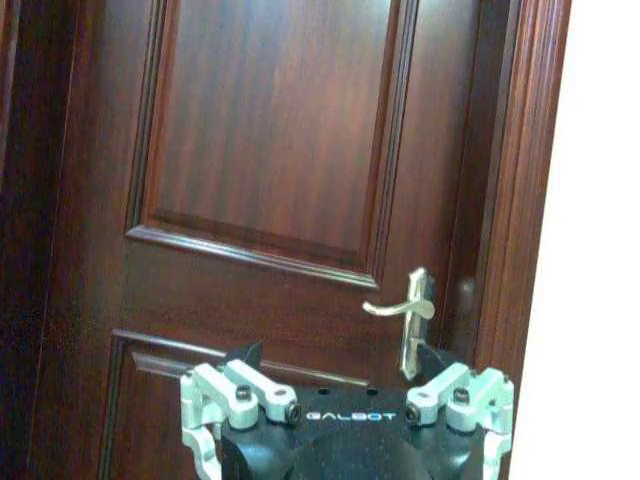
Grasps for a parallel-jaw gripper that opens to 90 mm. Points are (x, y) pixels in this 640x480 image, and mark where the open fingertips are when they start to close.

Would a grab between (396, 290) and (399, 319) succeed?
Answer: Yes

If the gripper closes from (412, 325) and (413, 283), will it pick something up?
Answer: Yes

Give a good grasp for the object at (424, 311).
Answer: [[393, 318], [394, 292]]

